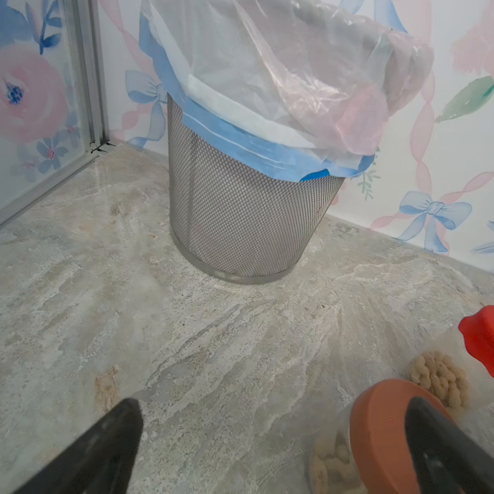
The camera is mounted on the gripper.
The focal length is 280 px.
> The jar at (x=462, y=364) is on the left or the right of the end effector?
right
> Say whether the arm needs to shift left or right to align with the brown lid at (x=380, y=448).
right
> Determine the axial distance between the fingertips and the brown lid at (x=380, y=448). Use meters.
approximately 0.042 meters
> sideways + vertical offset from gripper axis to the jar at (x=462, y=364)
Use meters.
right 0.194 meters, down 0.138 meters
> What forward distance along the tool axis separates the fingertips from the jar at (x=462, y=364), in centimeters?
approximately 14.2 centimeters
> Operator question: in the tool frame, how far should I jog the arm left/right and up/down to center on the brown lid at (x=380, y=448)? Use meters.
right 0.068 meters, down 0.097 meters
